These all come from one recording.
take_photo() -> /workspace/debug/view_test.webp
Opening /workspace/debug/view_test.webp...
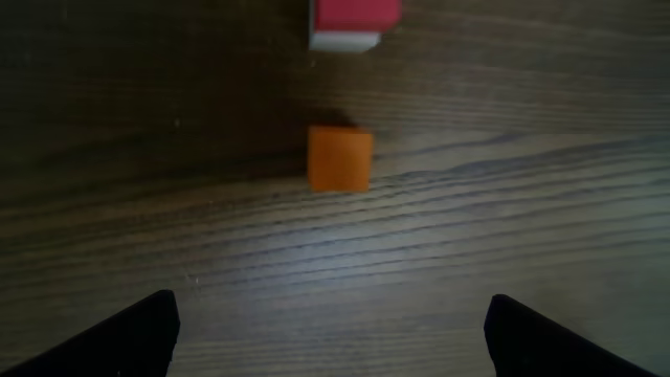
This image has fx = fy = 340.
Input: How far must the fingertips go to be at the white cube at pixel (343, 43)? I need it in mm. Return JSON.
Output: {"estimate_mm": 106}
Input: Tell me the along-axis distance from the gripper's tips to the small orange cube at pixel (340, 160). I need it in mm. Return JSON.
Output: {"estimate_mm": 65}
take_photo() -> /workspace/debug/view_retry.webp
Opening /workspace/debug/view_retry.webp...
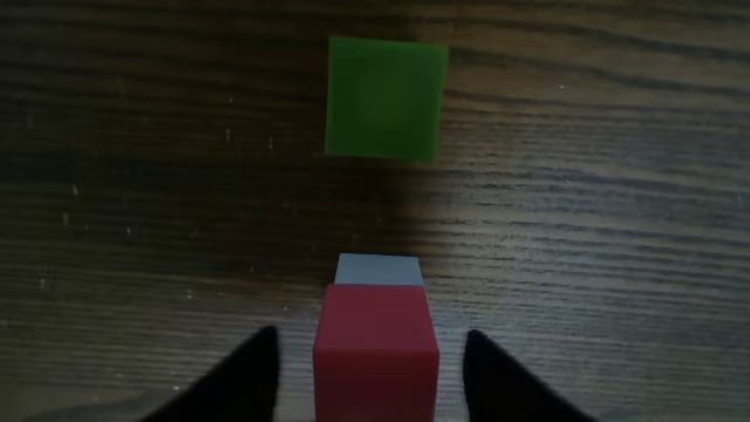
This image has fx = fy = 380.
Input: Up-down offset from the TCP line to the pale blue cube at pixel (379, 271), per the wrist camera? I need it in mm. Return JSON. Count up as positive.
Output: {"up_mm": 8}
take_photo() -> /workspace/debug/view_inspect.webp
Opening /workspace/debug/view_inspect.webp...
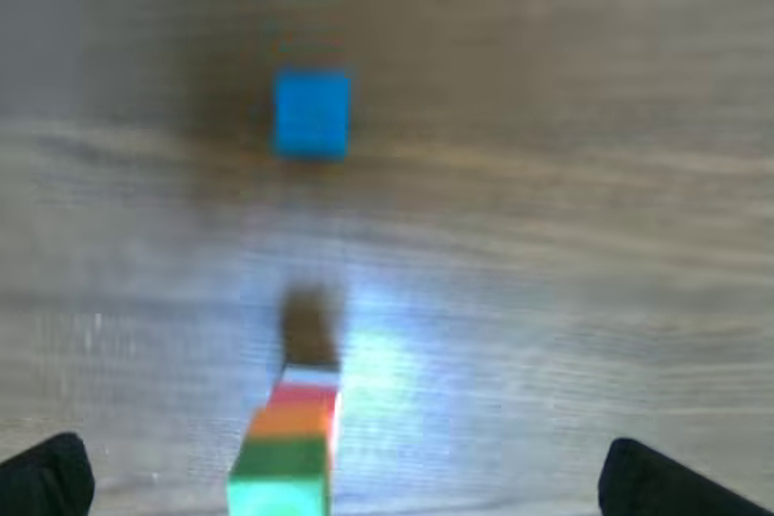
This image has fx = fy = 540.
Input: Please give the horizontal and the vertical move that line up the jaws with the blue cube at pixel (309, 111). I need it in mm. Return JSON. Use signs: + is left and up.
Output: {"left_mm": 15, "up_mm": 41}
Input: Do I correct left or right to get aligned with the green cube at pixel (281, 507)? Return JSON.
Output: {"estimate": "left"}
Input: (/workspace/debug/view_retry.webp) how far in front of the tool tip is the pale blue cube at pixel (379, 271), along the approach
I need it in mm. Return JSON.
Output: {"estimate_mm": 24}
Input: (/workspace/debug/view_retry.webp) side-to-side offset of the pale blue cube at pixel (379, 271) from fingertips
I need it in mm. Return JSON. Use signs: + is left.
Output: {"left_mm": -2}
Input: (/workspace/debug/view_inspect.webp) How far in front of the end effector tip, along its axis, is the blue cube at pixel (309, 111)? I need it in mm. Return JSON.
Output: {"estimate_mm": 135}
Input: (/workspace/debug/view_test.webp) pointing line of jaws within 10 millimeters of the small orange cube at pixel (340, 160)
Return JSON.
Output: {"estimate": false}
